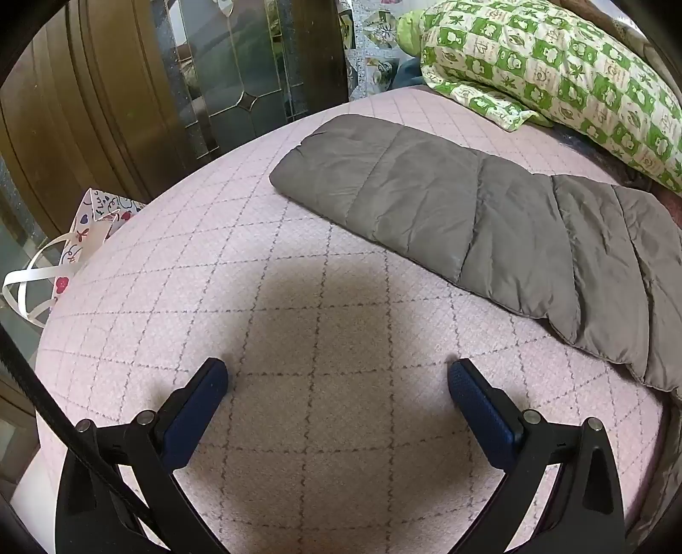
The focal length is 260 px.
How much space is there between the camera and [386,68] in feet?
1.64

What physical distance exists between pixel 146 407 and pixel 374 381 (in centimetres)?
11.2

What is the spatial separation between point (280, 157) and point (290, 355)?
199 mm

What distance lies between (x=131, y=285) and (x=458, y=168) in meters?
0.25

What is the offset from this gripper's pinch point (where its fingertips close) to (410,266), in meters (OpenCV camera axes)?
(0.038, -0.045, 0.007)

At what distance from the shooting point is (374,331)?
116 millimetres

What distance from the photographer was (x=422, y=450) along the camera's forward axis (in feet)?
0.27

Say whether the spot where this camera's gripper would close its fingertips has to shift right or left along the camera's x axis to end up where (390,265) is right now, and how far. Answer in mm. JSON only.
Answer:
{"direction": "right", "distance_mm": 28}

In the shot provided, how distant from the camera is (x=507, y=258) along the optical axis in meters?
0.12

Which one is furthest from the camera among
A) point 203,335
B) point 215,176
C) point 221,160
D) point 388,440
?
point 221,160

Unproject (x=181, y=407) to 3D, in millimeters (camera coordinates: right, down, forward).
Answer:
(-52, 41, 68)

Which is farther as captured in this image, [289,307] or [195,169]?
[195,169]

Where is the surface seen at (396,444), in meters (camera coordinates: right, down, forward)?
(0.022, 0.061, 0.085)

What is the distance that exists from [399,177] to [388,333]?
9.8cm

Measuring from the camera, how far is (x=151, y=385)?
0.10 metres

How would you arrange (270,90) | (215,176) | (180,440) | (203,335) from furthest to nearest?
(270,90) → (215,176) → (203,335) → (180,440)

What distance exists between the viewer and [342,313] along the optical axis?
0.12 m

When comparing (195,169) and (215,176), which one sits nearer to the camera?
(215,176)

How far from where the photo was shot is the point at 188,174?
1.750ft

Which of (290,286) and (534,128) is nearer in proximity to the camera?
(290,286)

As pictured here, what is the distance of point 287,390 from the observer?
0.330 ft

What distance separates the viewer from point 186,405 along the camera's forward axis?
2.79 inches

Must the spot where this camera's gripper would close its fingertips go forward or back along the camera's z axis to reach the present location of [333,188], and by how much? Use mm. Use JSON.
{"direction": "forward", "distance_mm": 23}

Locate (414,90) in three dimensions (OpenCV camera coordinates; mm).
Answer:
(128, -334, 348)

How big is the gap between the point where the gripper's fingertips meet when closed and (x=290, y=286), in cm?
4.2

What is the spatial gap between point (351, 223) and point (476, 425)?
0.398ft

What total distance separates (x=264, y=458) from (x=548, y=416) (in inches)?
4.94
